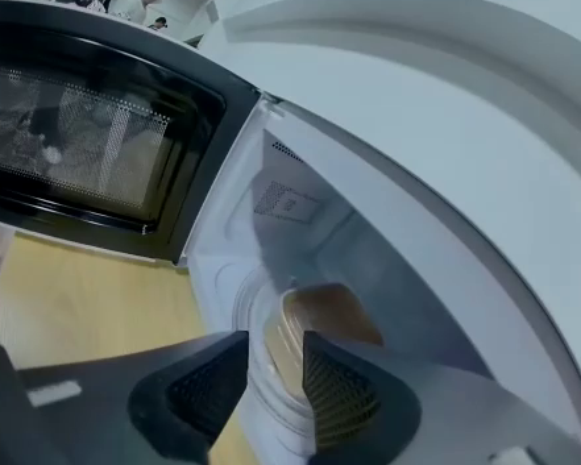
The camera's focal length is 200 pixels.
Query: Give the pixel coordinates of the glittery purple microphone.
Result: I don't see any glittery purple microphone in this image.
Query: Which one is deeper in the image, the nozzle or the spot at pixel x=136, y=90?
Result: I don't see any nozzle in this image.
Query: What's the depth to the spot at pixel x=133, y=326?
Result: 6.7 in
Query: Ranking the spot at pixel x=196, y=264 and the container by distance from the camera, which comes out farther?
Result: the spot at pixel x=196, y=264
